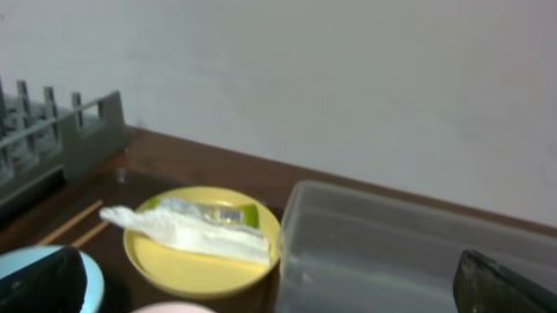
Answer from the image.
**Question:** how far to the light blue bowl seen at (12, 261) from the fingertips
**Answer:** 0.342 metres.

